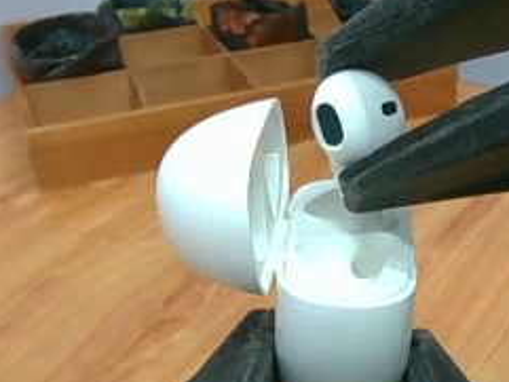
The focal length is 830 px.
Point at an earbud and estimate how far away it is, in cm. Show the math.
Position in the image: (357, 106)
Endpoints: (316, 136), (392, 86)
Span in the image = √((392 − 316)² + (136 − 86)²) = 91 px
Actual span ≈ 1.4 cm
Depth = focal length × actual span ÷ span in the image = 830 × 1.4 ÷ 91 = 12.8 cm
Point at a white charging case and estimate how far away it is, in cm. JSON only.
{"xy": [338, 264], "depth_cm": 11.7}
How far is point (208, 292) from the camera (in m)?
0.494
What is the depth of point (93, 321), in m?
0.470
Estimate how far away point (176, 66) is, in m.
0.682
